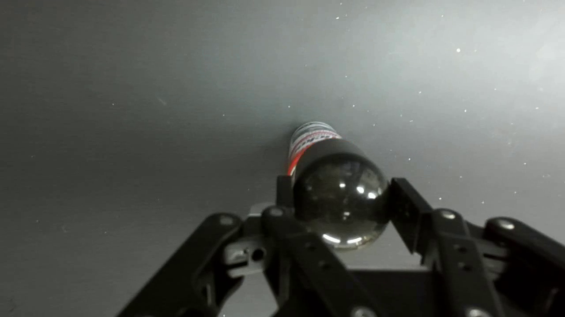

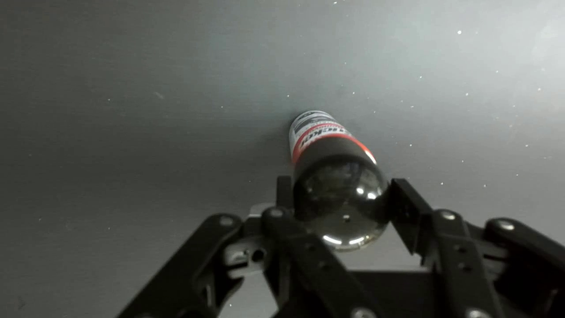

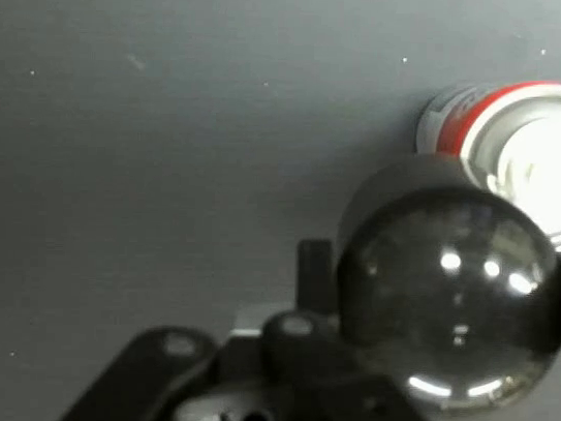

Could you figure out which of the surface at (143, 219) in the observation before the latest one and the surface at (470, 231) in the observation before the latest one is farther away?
surface at (143, 219) in the observation before the latest one
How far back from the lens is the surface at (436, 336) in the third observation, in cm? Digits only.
15.1
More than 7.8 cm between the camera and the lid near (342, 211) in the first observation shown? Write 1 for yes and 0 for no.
1
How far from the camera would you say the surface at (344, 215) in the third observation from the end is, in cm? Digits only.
15.2
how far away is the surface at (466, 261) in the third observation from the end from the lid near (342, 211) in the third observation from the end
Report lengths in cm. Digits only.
6.7
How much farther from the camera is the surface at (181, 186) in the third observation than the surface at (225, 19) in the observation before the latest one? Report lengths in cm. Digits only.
7.4
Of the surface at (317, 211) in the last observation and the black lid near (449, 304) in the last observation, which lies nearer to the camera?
black lid near (449, 304) in the last observation
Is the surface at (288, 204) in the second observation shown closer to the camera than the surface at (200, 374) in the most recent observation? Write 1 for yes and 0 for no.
0
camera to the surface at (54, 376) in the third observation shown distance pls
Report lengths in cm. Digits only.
40.3
